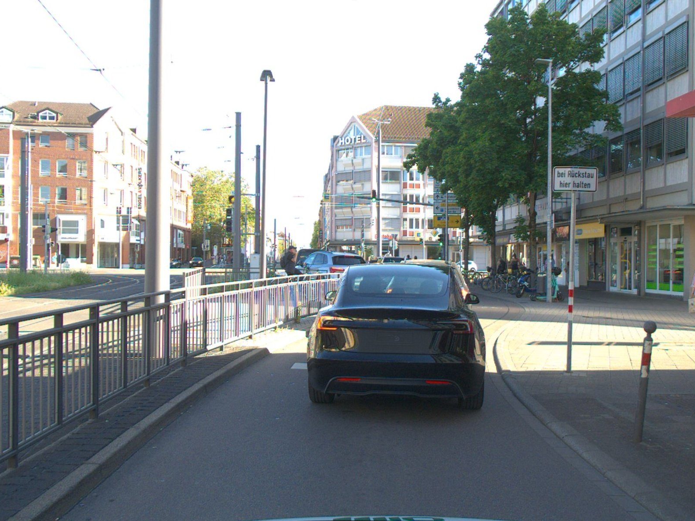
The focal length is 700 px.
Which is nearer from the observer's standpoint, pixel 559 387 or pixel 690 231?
pixel 559 387

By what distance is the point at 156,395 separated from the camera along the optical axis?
7.04 meters

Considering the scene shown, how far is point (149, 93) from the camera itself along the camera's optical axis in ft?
32.1

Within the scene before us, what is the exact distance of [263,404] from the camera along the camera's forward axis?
7.41 metres

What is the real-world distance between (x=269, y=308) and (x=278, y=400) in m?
5.11

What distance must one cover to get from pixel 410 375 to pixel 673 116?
561cm

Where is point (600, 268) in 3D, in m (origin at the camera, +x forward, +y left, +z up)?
(36.37, -13.13, -0.40)

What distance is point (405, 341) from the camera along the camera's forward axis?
6601 mm

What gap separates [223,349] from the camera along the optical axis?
10.3 meters

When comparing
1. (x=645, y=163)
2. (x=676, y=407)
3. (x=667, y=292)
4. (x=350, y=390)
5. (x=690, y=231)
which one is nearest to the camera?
(x=350, y=390)

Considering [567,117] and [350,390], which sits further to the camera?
[567,117]

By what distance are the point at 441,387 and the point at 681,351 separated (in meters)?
6.82

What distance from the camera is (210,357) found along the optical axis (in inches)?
379

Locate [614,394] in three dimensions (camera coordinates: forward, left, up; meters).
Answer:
(7.85, -3.00, -1.43)

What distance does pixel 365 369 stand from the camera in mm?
6656

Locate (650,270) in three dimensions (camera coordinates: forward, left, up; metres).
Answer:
(29.22, -12.64, -0.39)

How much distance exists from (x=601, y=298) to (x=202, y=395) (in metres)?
22.8

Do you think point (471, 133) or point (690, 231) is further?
point (471, 133)

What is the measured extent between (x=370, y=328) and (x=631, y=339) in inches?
340

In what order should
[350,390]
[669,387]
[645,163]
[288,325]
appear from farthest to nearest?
[645,163]
[288,325]
[669,387]
[350,390]

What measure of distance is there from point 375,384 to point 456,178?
94.2 ft

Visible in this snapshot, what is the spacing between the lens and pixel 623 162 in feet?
102

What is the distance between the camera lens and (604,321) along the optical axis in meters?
17.5
